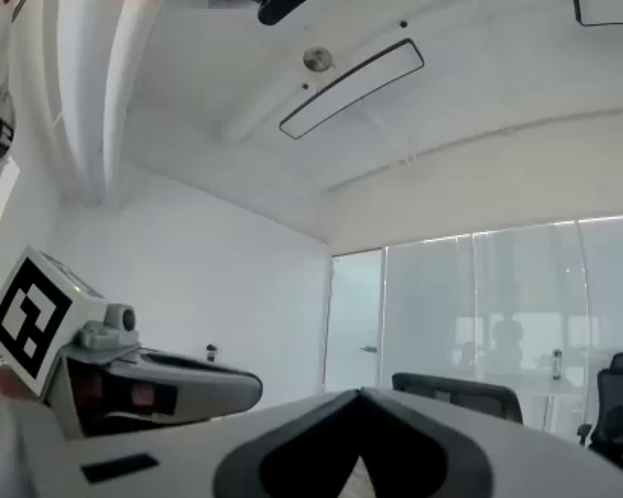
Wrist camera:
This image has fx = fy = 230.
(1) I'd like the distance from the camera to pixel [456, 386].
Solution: 0.36 m
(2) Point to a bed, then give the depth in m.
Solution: no bed in this image
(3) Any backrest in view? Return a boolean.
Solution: true
